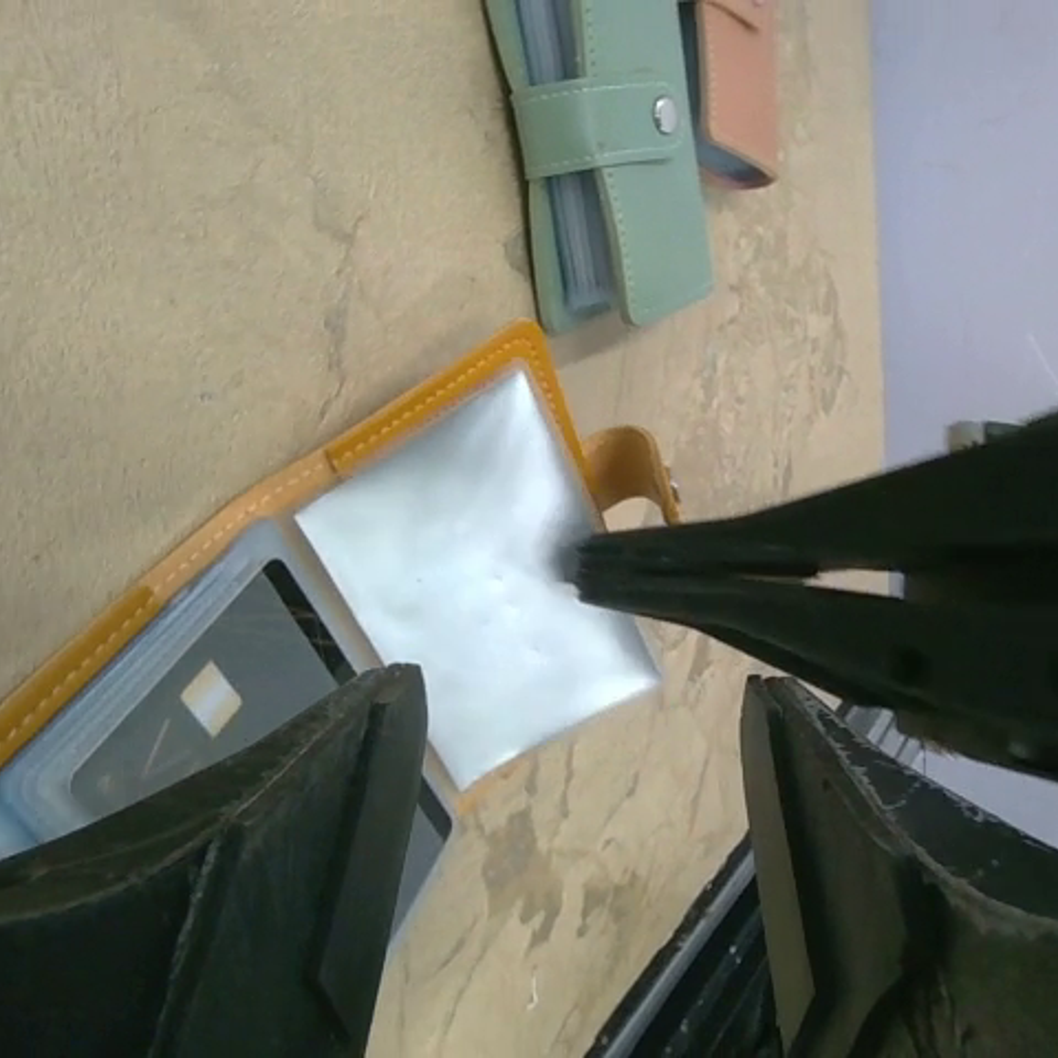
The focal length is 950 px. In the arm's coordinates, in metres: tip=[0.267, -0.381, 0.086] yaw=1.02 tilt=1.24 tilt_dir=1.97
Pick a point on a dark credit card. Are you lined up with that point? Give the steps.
Dark credit card: pixel (223, 686)
Spot straight below the gripper: (286, 665)
Gap right in the picture: about -0.014 m
Gap up in the picture: about -0.003 m
Picture right, in the arm's axes = (cos(yaw), sin(yaw)) = (cos(1.02), sin(1.02)) = (0.523, 0.852)
Picture up, in the arm's axes = (-sin(yaw), cos(yaw)) = (-0.852, 0.523)
Move = gap right * picture right + gap up * picture up = -0.014 * (0.523, 0.852) + (-0.003) * (-0.852, 0.523) = (-0.005, -0.013) m
New position = tip + move = (0.267, -0.381) + (-0.005, -0.013) = (0.262, -0.394) m
Length of the move = sqrt((-0.005)^2 + (-0.013)^2) = 0.014 m
Lined up (within 0.02 m)? 0.014 < 0.02, so yes
